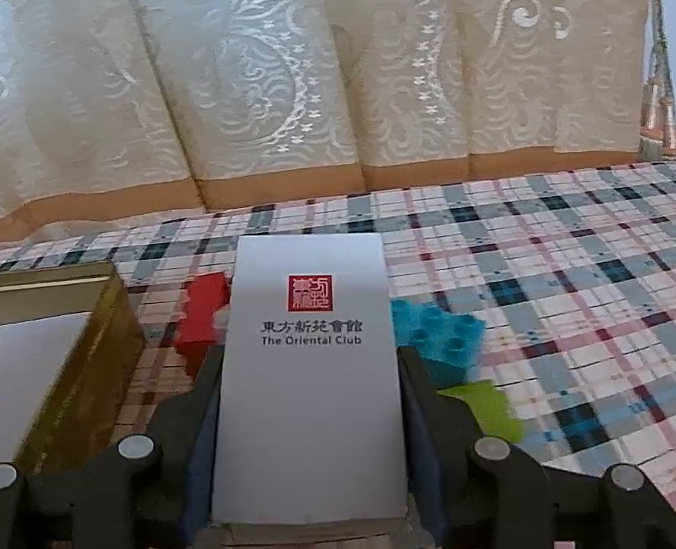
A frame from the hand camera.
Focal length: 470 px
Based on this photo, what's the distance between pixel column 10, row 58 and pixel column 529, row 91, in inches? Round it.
19

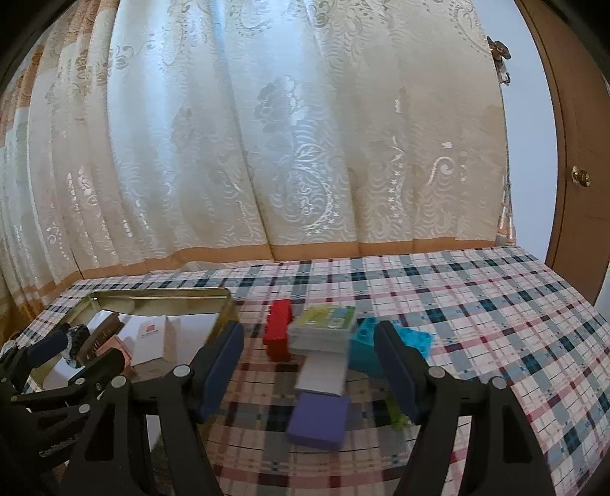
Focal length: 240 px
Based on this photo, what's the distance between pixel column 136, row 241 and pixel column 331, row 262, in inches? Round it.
16

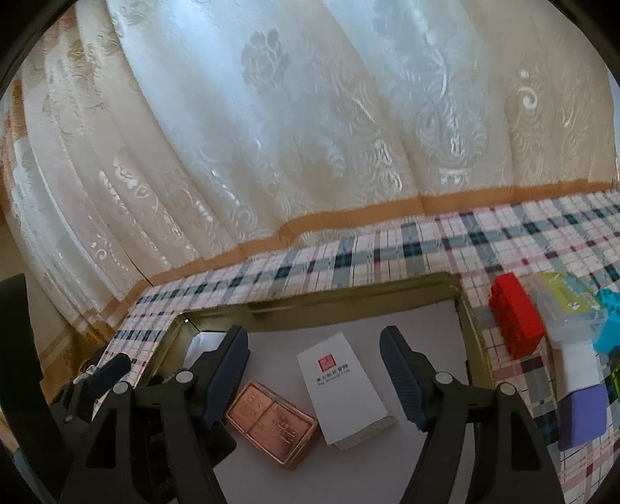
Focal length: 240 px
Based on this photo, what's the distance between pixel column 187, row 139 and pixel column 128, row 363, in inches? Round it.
11

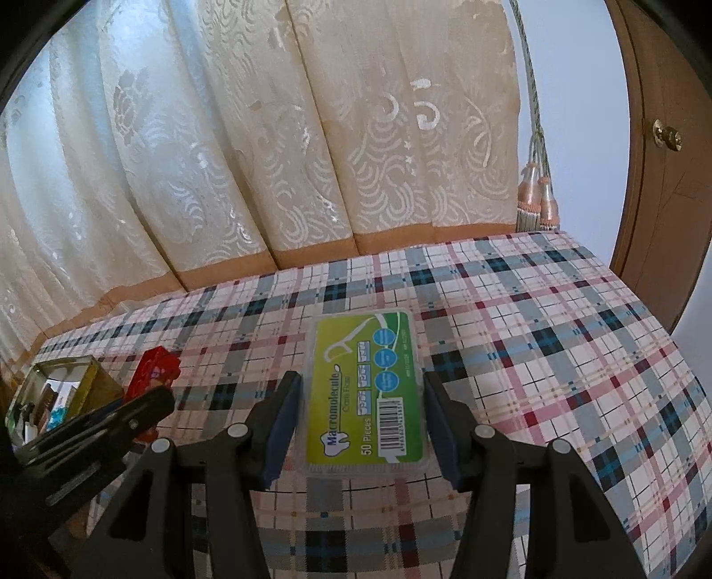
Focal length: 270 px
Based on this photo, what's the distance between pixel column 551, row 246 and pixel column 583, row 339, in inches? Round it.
6

